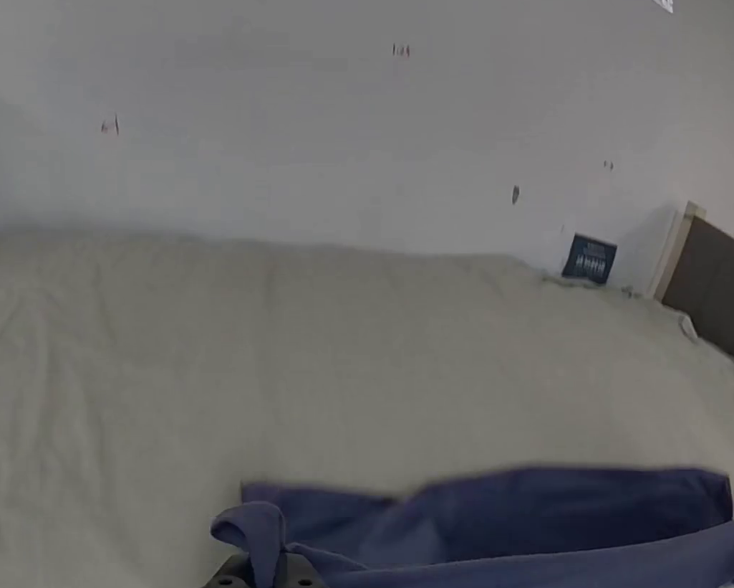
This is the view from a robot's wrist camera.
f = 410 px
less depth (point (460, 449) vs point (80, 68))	Point (460, 449)
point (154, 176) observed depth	0.843 m
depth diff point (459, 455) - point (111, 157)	-0.408 m
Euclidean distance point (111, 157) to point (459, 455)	0.939 m
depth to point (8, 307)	0.478 m
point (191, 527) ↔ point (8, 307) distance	0.521 m
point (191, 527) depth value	0.259 m
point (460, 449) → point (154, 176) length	0.856 m
